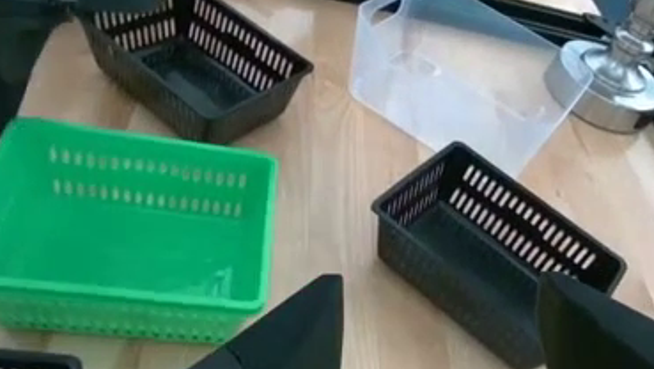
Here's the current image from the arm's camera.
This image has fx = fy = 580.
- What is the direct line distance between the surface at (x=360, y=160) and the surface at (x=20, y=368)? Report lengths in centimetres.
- Just about 28.2 centimetres.
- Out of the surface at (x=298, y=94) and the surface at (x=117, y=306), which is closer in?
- The surface at (x=117, y=306) is closest.
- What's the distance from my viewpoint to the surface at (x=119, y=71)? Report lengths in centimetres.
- 44.5 centimetres.
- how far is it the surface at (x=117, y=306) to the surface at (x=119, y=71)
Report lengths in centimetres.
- ~21.9 centimetres
